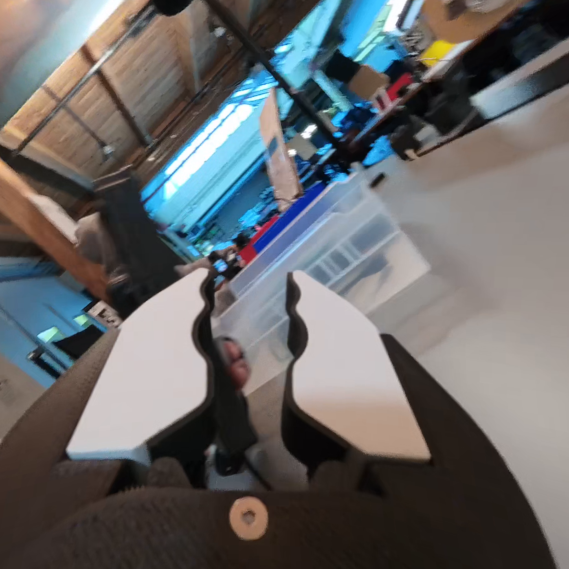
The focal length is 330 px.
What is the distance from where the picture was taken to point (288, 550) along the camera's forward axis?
0.153ft

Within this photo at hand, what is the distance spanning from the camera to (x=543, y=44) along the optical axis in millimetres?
1798

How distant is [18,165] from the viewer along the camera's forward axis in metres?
3.760

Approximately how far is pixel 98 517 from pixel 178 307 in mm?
62

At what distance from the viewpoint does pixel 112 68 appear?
154.28 inches

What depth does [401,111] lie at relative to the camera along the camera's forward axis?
100.74 inches

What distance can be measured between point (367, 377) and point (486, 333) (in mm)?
164

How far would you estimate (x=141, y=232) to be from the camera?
0.169 meters

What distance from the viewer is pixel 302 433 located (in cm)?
7.2

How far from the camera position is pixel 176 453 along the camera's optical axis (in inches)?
2.62

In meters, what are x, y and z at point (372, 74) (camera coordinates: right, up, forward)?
(0.621, 1.554, 2.556)

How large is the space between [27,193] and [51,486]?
232.2cm

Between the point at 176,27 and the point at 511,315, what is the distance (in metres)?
5.651

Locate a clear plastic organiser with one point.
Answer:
[347, 251]

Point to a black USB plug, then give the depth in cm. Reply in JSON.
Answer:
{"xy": [232, 408], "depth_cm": 20.1}

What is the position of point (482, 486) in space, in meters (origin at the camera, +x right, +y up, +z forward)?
(0.035, -0.037, 0.063)
